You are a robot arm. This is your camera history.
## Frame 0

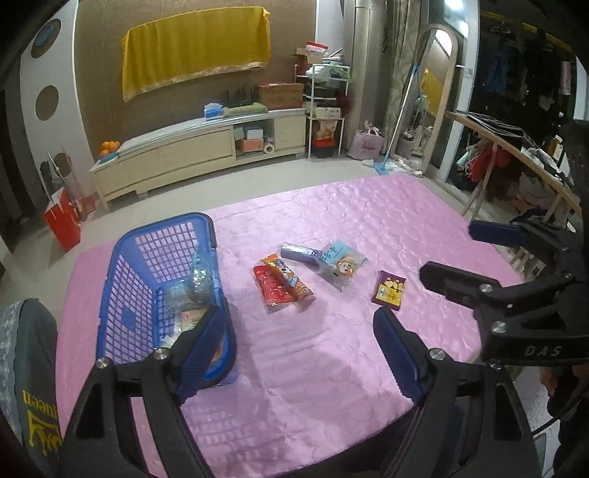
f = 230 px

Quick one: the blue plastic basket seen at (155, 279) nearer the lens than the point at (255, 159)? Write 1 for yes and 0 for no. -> 1
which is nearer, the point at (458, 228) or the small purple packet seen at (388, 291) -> The nearer one is the small purple packet seen at (388, 291).
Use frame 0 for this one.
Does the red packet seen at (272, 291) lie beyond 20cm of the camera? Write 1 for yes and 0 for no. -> 1
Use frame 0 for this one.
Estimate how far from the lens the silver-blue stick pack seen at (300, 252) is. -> Around 43.0cm.
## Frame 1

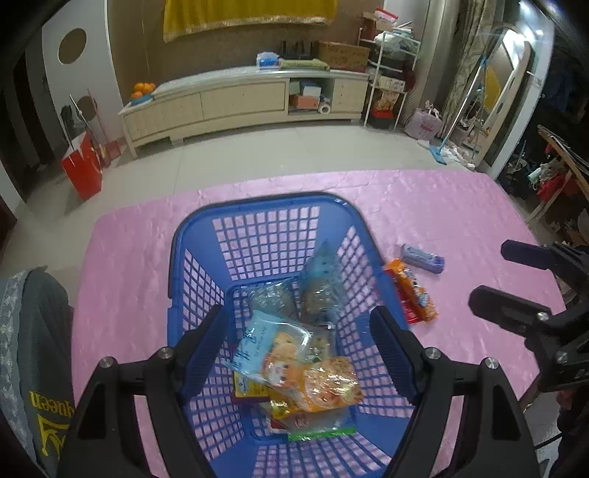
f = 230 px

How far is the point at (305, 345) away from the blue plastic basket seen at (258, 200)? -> approx 15.0cm
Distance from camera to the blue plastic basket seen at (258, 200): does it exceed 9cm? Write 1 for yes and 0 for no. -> 1
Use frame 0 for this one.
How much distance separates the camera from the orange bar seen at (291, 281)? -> It's roughly 37.3cm from the lens.
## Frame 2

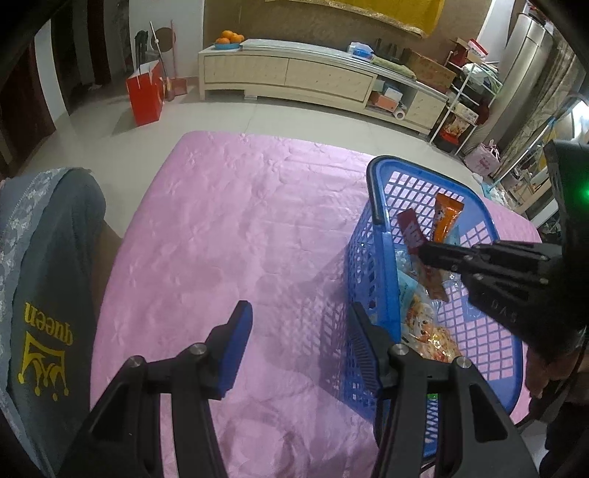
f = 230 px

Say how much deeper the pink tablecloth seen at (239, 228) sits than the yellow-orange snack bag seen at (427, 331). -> 9.6cm, approximately.
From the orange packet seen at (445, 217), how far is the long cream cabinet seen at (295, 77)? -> They're about 137.5cm apart.
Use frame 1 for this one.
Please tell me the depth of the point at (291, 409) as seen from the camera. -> Approximately 17.5cm.
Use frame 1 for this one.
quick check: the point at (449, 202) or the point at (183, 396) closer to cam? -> Looks like the point at (183, 396).
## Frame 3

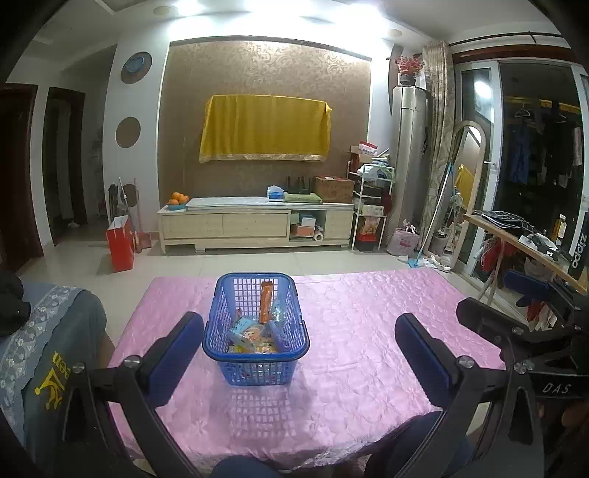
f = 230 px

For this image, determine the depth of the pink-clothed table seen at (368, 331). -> Looks like 55.1cm.
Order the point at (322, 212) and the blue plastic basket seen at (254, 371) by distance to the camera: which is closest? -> The blue plastic basket seen at (254, 371) is in front.
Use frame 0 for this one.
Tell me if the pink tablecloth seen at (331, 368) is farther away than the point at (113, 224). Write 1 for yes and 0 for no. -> 0
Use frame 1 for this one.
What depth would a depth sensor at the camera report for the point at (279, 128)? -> Estimated at 139.2cm.
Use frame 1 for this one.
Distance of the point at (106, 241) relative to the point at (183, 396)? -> Just about 42.6cm.
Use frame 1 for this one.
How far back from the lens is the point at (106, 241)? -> Its depth is about 31.9cm.
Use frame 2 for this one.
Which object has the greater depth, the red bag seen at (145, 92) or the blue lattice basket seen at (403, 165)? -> It would be the red bag.
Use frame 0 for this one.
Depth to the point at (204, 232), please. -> Somewhere near 33.5cm.
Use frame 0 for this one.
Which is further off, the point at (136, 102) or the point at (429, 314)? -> The point at (136, 102) is further away.
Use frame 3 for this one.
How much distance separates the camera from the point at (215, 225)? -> Looks like 174.7cm.
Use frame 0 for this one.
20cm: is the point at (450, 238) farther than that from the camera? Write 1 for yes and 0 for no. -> 1
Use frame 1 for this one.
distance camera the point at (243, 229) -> 22.9cm, roughly.
